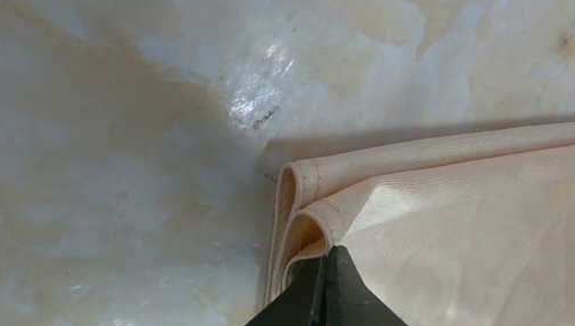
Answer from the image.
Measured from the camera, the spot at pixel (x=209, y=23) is 0.106 meters away.
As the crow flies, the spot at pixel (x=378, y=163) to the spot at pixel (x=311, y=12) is 0.047 meters.
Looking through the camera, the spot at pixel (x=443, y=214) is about 0.170 meters away.
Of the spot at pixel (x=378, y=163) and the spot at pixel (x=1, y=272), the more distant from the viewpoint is the spot at pixel (x=378, y=163).
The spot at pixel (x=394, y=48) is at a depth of 0.127 meters.
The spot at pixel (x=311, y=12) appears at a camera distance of 0.114 meters.
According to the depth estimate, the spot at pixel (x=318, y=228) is 0.136 meters from the camera.
